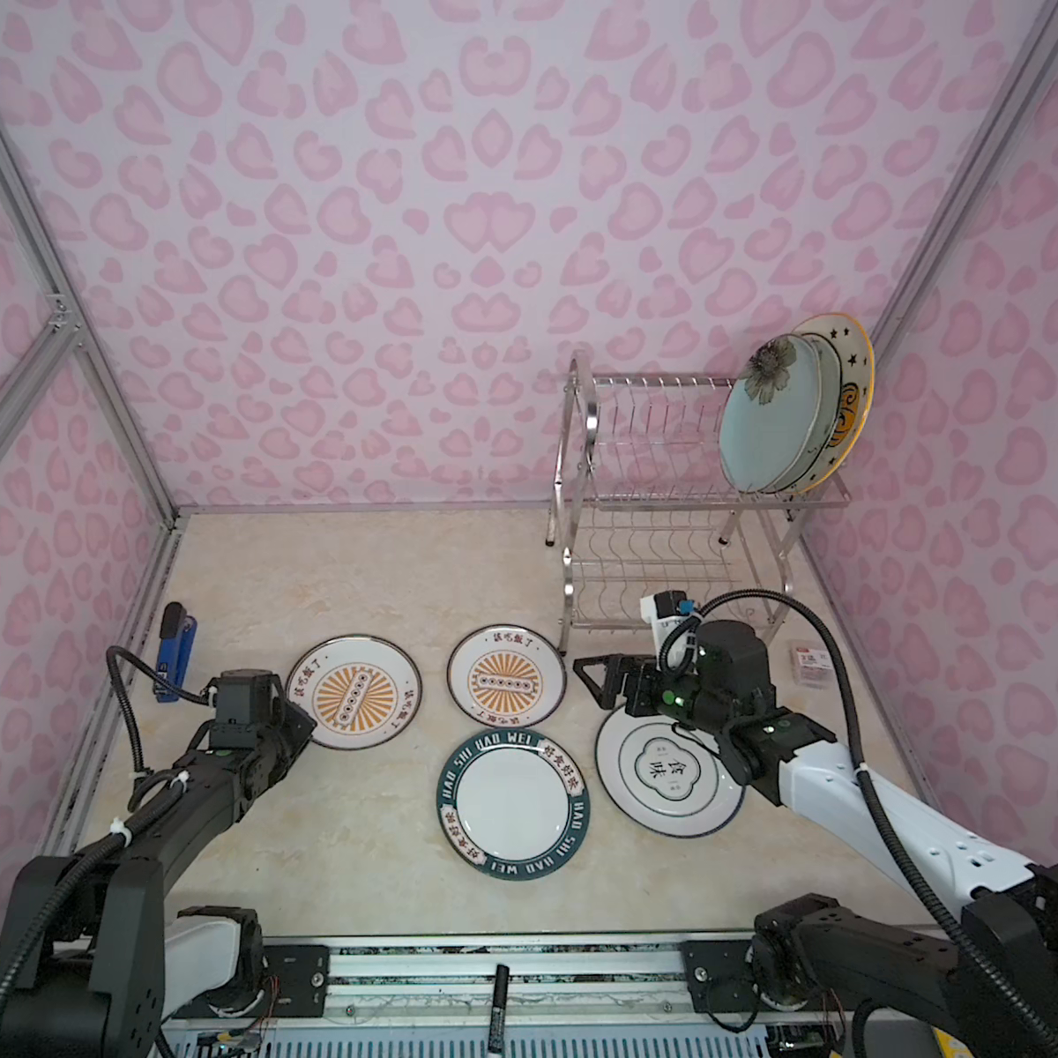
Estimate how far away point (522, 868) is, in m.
0.817
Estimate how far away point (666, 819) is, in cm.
86.0
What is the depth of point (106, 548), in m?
1.084
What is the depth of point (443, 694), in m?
0.985
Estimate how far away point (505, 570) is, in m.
1.142
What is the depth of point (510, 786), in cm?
88.5
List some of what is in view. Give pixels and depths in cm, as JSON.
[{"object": "dark green rimmed plate", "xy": [510, 806], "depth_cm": 86.8}, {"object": "small orange sunburst plate", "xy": [510, 675], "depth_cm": 99.8}]
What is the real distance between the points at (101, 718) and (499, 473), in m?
0.773
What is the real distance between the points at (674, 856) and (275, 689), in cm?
54.4
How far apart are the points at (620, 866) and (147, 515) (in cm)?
98.6
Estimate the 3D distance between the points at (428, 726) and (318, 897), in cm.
26.0
